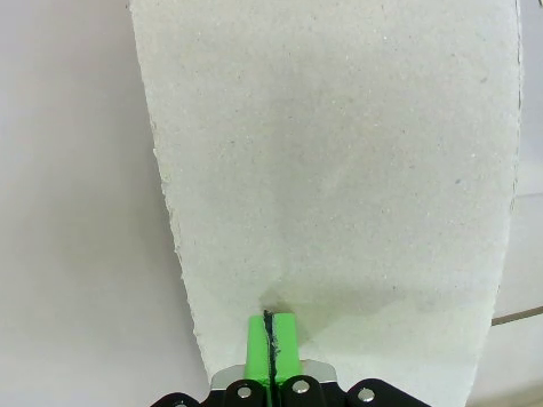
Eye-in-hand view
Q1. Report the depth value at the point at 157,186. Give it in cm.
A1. ~22.7 cm

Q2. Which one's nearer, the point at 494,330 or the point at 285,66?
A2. the point at 285,66

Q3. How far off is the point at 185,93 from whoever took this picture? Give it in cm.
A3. ~12.3 cm

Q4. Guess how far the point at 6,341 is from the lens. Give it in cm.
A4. ~27.7 cm

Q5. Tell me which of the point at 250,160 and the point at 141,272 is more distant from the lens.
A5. the point at 141,272

